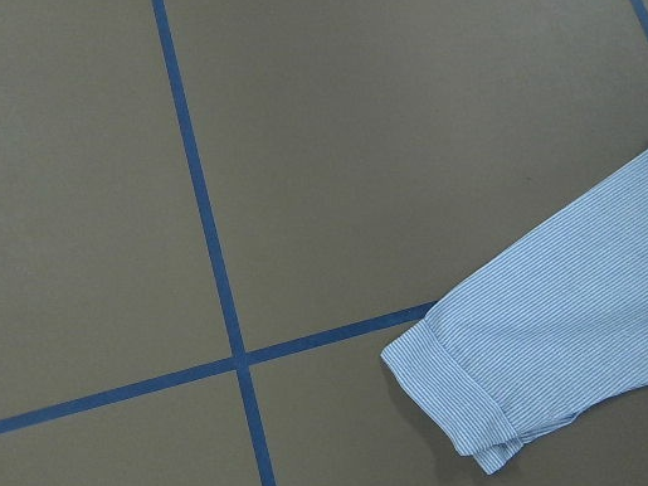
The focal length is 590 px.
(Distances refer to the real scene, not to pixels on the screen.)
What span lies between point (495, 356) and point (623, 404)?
99 millimetres

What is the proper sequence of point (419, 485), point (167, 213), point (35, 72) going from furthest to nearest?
1. point (35, 72)
2. point (167, 213)
3. point (419, 485)

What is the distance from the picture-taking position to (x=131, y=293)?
1.499 feet

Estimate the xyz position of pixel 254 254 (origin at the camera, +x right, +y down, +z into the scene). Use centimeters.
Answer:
(-5.4, 1.0, 46.2)

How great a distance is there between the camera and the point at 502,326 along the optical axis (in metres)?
0.43

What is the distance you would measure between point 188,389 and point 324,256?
5.68 inches

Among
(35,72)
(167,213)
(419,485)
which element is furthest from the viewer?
(35,72)

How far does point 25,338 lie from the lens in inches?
17.75

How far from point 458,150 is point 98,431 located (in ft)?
1.16

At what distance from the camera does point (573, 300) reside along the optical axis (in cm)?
43.8

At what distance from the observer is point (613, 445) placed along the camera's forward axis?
41.8 cm

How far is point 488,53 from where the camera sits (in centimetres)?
49.8

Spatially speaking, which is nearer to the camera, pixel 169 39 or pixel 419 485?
pixel 419 485

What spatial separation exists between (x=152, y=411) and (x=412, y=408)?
0.633 feet

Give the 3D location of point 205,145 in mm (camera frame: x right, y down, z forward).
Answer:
(-97, -80, 486)

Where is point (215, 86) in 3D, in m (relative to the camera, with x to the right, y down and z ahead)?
(-0.091, -0.132, 0.499)

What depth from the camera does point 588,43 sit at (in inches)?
19.59

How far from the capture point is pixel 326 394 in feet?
1.42

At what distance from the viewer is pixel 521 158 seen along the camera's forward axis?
0.47 m

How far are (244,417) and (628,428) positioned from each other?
282 mm

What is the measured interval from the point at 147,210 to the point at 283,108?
5.48 inches

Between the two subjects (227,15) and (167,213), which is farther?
(227,15)

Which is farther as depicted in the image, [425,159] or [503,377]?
[425,159]
